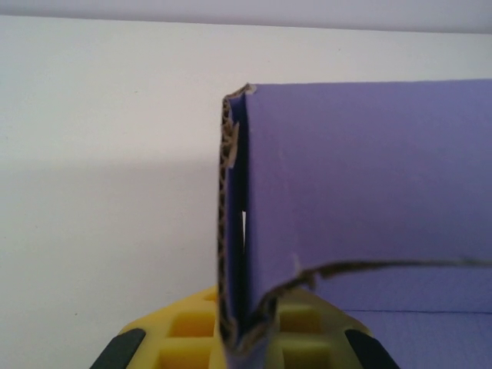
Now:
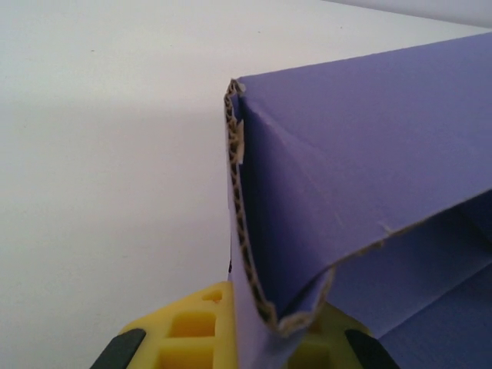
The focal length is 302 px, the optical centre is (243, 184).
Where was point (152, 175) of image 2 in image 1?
[194, 184]
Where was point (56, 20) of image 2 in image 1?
[103, 71]
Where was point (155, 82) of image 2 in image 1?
[187, 110]
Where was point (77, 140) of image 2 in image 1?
[131, 161]
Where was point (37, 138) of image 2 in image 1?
[101, 163]
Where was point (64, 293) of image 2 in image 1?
[138, 278]
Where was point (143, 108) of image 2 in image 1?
[180, 131]
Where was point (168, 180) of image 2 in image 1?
[207, 186]
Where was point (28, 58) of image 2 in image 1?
[86, 102]
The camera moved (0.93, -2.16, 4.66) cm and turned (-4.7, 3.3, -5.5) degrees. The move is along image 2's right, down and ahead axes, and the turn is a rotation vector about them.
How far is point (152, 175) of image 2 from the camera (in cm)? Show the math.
Same point in image 1: (194, 184)
Lens distortion: small
Without the rotation = (194, 184) rotated by (4.7, -3.3, 5.5) degrees = (177, 153)
Shift in x = 177 - 152 = 25 px
Pixels from centre = 177 - 243 = -66 px
Depth = (focal length * move right - pixels from centre * move ahead) / shift = (302 * 0.93 - (-66) * 4.66) / 25 = (280.86 - (-307.56)) / 25 = 588.42 / 25 = 23.5 cm
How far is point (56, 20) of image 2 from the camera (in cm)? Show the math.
Same point in image 1: (103, 71)
Lens distortion: small
Without the rotation = (103, 71) rotated by (4.7, -3.3, 5.5) degrees = (89, 23)
Shift in x = 89 - 56 = 33 px
Pixels from centre = 89 - 243 = -154 px
Depth = (focal length * move right - pixels from centre * move ahead) / shift = (302 * 0.93 - (-154) * 4.66) / 33 = (280.86 - (-717.64)) / 33 = 998.5 / 33 = 30.3 cm
